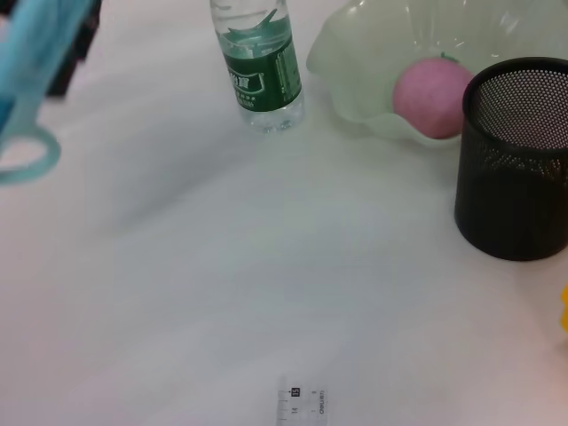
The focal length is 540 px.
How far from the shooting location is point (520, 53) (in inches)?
18.44

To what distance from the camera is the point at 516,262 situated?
36.0cm

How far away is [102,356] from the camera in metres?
0.366

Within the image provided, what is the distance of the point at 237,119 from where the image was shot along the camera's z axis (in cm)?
50.7

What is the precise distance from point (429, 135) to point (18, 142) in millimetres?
397

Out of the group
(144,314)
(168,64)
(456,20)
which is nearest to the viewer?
(144,314)

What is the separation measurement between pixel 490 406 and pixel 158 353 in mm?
208

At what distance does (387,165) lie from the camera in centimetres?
43.6

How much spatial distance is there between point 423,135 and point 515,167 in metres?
0.128

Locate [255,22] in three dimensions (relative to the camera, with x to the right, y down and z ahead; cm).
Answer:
(-2.6, -14.3, 40.4)

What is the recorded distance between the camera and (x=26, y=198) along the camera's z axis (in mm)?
483

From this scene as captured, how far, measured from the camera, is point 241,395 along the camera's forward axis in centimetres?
33.2

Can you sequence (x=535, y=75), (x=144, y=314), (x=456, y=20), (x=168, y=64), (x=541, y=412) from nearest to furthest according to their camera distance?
(x=541, y=412) < (x=535, y=75) < (x=144, y=314) < (x=456, y=20) < (x=168, y=64)

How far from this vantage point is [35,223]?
1.511 feet

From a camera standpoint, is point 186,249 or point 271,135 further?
point 271,135

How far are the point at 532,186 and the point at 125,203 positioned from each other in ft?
1.034

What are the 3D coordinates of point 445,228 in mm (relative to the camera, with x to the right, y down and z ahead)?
(111, 10, 387)

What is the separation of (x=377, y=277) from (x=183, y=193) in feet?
0.602

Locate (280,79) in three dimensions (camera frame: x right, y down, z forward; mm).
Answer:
(-8, -110, 439)

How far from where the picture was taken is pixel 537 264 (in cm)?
35.6

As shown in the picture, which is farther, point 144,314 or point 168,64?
point 168,64

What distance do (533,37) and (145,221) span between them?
1.179ft
